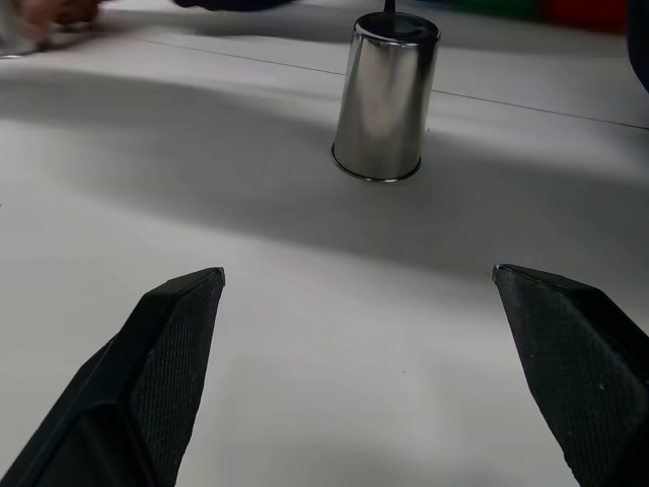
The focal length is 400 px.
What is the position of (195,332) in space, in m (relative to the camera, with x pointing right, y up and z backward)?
(-0.025, -0.018, -0.082)

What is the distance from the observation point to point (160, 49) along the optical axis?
1.189 feet

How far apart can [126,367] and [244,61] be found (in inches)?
13.58

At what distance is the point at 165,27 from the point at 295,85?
17.4 cm

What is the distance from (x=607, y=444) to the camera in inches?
2.50

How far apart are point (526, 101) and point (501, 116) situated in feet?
0.139

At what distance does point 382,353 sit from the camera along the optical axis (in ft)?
0.496

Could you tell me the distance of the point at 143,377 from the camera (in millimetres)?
61

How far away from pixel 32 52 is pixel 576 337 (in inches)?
17.40

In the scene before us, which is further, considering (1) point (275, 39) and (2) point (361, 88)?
(1) point (275, 39)

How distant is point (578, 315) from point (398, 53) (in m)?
0.172

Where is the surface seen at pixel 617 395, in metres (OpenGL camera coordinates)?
(0.046, -0.024, -0.062)

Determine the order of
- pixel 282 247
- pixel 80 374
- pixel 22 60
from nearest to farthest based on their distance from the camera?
pixel 80 374, pixel 282 247, pixel 22 60

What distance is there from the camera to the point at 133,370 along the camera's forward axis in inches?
2.36

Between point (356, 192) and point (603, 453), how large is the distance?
0.186 metres

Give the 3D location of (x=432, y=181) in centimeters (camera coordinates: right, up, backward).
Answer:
(7.0, 3.9, -24.9)

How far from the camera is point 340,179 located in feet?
0.804

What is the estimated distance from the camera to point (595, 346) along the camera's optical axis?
67 millimetres

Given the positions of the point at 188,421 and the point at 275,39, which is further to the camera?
the point at 275,39

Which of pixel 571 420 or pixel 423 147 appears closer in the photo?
pixel 571 420

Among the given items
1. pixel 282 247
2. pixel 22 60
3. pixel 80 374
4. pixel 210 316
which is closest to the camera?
pixel 80 374

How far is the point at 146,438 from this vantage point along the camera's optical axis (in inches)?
2.39

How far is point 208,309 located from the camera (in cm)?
9.2
